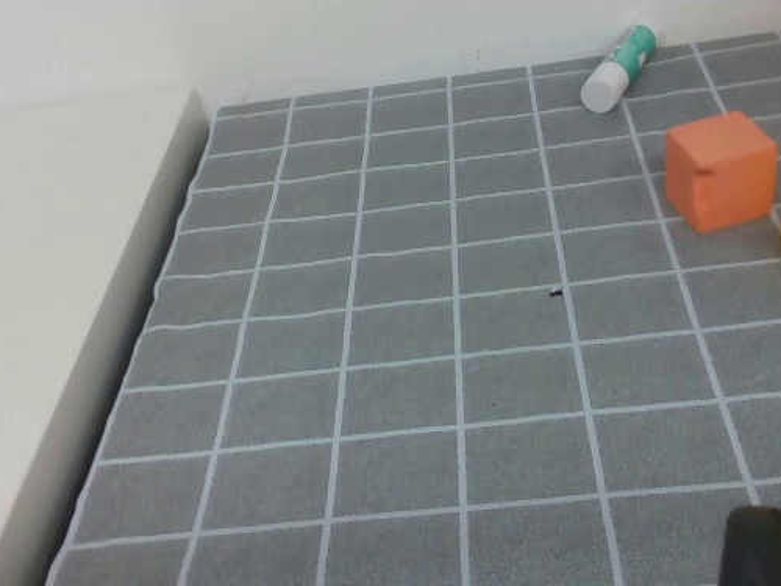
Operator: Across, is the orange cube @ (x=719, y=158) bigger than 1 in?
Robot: Yes
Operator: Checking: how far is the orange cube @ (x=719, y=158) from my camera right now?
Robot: The orange cube @ (x=719, y=158) sits about 43.4 cm away.
